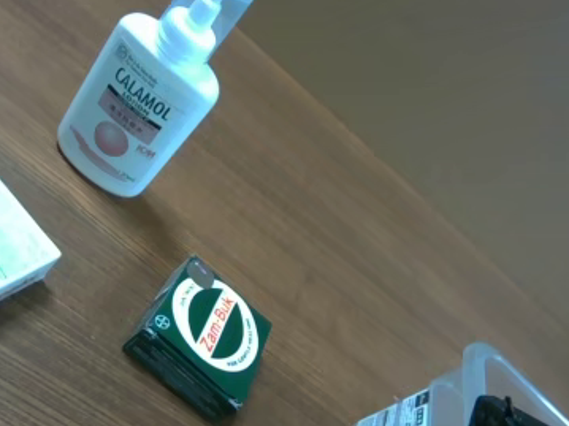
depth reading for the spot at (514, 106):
0.59 metres
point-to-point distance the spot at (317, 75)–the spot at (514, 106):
0.21 metres
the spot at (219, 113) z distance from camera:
0.45 metres
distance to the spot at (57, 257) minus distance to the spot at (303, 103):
-0.36 metres
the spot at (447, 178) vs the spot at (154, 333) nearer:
The spot at (154, 333)
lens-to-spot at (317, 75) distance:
0.60 metres
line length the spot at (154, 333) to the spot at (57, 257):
0.06 metres
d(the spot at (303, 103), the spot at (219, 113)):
0.16 metres
